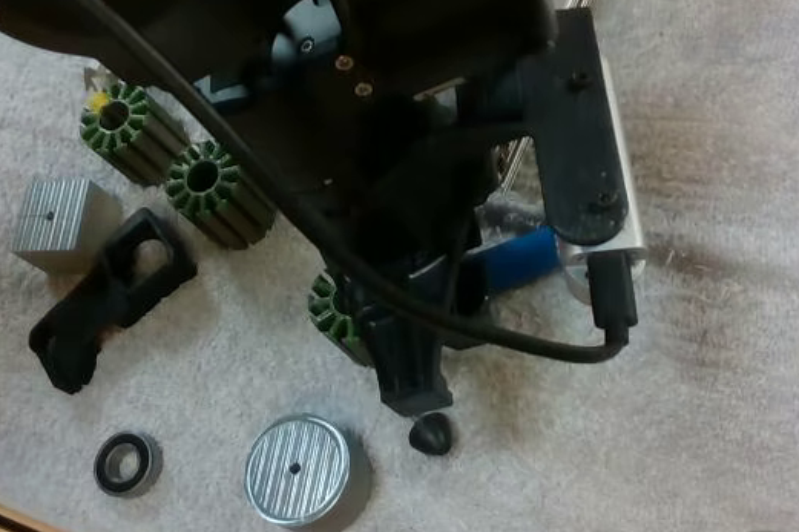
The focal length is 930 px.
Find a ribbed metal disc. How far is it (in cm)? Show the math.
Pixel: (296, 477)
Endpoints: (258, 511), (338, 431)
Size in pixels = sqrt((338 - 258)**2 + (511 - 431)**2) = 113 px
Physical size ~ 4.8 cm
Depth = focal length * physical size / size in pixels = 930 * 4.8 / 113 = 39.5 cm
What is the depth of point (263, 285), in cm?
46.3
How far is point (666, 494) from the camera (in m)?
0.376
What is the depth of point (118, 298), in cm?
47.0
